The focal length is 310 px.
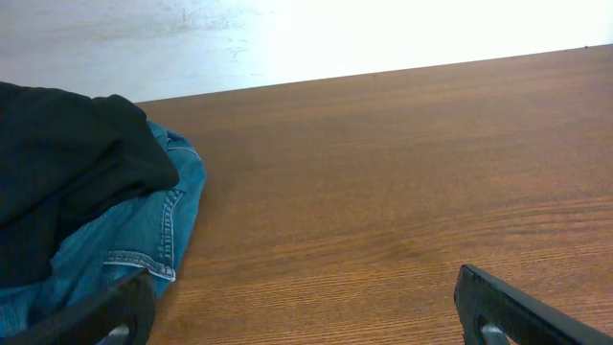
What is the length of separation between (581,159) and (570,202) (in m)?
0.086

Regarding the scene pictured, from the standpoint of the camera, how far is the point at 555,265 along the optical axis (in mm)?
258

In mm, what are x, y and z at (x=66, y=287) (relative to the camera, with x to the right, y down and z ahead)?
(-178, 85, 227)

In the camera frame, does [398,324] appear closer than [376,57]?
Yes

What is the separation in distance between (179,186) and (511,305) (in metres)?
0.321

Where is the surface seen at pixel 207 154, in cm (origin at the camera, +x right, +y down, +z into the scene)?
(-14.1, -2.6, 43.7)

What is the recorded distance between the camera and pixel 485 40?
59.2cm

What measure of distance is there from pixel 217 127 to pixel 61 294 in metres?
0.316

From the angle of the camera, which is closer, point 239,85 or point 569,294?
point 569,294

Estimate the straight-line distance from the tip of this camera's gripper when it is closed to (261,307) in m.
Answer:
0.179

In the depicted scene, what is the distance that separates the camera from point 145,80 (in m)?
0.583

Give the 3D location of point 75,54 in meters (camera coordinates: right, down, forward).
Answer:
(-0.411, -0.210, 0.543)

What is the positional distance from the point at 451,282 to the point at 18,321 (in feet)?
1.023

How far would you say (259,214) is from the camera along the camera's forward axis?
0.337 m

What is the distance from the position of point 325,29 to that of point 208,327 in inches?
19.77

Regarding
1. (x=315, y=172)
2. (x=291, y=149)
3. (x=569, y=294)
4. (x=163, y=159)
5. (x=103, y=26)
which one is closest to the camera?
(x=569, y=294)

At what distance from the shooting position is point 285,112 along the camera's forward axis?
51.3 cm

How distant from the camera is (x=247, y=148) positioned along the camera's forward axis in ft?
1.445

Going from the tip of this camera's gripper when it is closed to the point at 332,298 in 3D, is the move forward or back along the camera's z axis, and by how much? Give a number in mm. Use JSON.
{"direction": "forward", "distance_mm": 159}

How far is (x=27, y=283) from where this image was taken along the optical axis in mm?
206

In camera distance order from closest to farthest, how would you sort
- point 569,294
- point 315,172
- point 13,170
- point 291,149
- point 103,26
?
point 13,170 → point 569,294 → point 315,172 → point 291,149 → point 103,26

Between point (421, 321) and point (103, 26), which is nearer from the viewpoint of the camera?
point (421, 321)

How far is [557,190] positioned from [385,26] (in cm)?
39.0

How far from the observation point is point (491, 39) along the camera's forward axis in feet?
1.942

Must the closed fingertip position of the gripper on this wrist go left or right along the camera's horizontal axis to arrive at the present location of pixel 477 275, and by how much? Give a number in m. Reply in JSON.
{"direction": "right", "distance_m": 0.047}

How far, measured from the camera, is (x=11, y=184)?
0.672ft

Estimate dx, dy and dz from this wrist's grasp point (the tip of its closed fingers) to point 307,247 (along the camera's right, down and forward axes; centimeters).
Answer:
(0.1, 3.7, 20.1)
